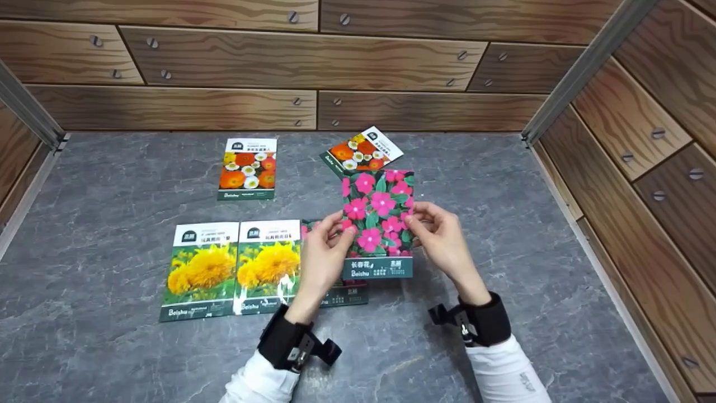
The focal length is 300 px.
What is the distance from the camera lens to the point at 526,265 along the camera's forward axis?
0.608 meters

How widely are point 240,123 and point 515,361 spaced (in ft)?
2.331

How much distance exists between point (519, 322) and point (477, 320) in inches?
7.41

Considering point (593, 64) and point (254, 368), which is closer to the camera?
point (254, 368)

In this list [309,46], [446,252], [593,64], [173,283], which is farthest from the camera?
[593,64]

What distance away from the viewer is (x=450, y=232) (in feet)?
1.449

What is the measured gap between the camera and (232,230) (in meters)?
0.580

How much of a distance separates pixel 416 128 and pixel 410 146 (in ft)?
0.249

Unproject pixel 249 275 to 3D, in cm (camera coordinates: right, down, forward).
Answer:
(-17.3, 14.3, 54.1)

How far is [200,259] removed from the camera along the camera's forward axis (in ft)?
1.796

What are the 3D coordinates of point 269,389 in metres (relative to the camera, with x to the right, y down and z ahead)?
(-0.094, 0.238, 0.372)

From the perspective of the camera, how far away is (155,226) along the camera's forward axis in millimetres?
579

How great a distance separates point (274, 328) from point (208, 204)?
1.065 feet

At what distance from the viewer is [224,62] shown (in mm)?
610

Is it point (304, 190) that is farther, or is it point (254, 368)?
point (304, 190)

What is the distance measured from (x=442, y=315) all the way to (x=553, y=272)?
30.2 centimetres

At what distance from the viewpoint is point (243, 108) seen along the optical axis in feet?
2.333

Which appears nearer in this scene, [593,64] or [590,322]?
[590,322]

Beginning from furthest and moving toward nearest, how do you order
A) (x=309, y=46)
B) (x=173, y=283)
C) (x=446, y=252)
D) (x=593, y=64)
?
(x=593, y=64) → (x=309, y=46) → (x=173, y=283) → (x=446, y=252)

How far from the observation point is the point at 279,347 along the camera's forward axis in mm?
379

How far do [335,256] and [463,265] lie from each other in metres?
0.179

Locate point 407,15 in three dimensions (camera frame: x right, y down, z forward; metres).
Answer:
(0.113, -0.335, 0.567)

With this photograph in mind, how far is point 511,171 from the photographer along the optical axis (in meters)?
0.751
